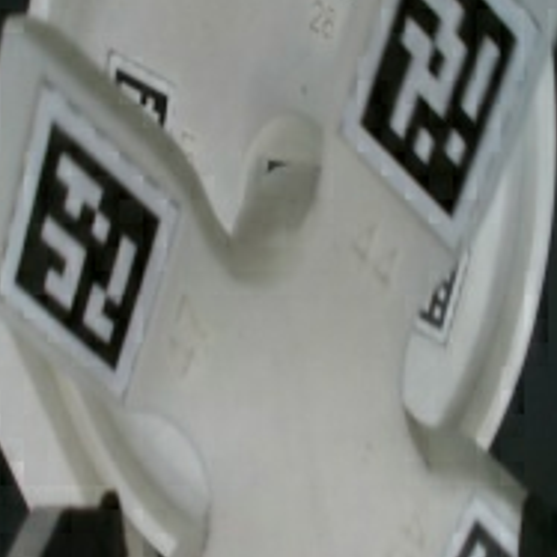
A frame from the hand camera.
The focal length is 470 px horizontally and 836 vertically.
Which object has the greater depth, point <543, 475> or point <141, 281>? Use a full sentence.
Between point <141, 281> and point <543, 475>, the one that lies farther from the camera is point <543, 475>.
